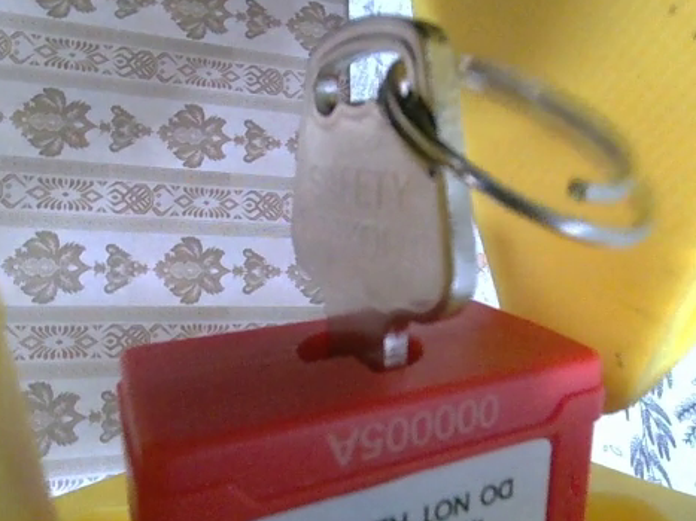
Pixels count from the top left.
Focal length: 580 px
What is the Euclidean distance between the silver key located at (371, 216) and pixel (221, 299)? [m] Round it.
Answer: 0.57 metres
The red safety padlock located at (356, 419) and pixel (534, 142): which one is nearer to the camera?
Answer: The red safety padlock located at (356, 419)
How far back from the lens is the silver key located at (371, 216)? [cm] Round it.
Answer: 5 centimetres
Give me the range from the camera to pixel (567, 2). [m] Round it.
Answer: 0.05 metres
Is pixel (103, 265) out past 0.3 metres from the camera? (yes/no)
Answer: Yes
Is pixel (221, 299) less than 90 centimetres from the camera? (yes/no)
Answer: Yes
